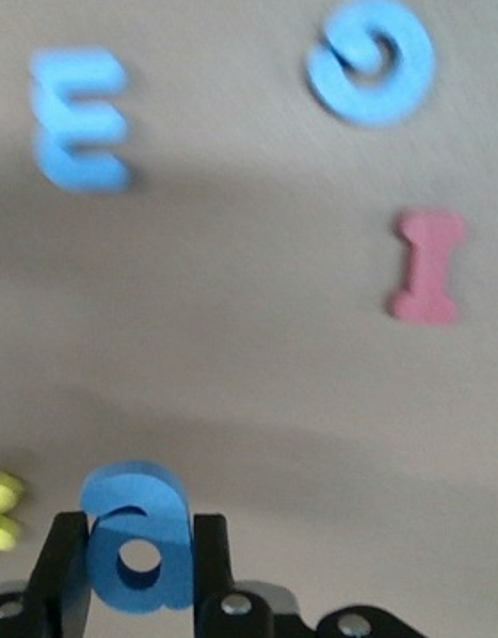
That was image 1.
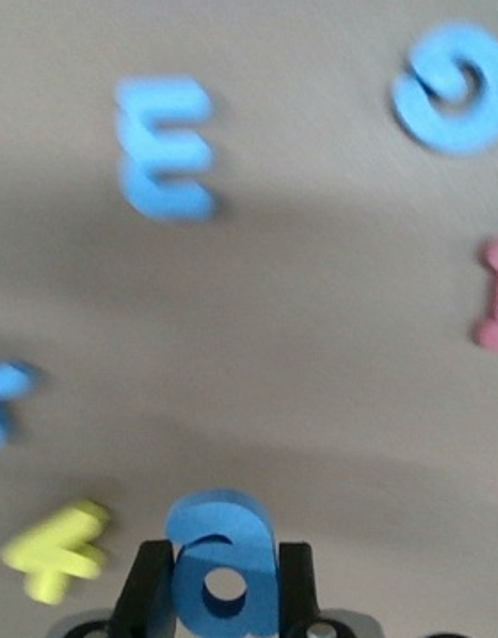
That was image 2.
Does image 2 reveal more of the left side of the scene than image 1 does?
yes
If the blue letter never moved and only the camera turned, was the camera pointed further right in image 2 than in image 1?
no
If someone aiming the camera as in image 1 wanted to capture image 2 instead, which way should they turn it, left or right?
left
